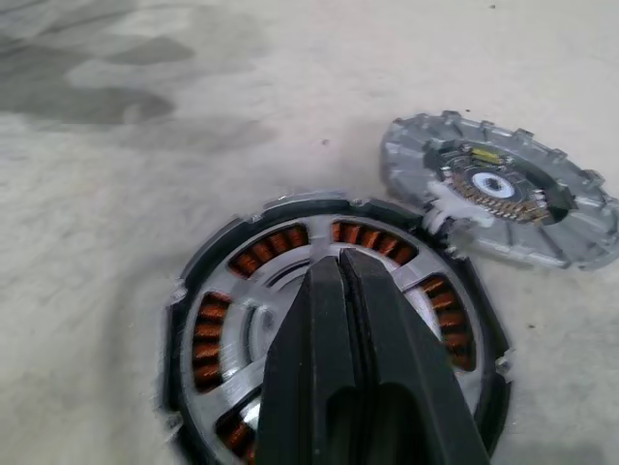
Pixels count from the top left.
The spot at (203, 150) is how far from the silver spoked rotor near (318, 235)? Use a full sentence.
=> The spot at (203, 150) lies at a distance from the silver spoked rotor near (318, 235) of about 3.7 inches.
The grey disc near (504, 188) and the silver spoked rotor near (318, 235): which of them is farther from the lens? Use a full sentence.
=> Of the grey disc near (504, 188) and the silver spoked rotor near (318, 235), the camera is farther from the grey disc.
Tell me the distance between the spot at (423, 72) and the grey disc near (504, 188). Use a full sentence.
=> Going straight from the spot at (423, 72) to the grey disc near (504, 188) covers 3.7 inches.
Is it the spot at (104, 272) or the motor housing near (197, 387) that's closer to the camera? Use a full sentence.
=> Of the motor housing near (197, 387) and the spot at (104, 272), the one nearer the lens is the motor housing near (197, 387).
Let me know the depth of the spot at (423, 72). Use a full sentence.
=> The spot at (423, 72) is at a depth of 8.4 inches.
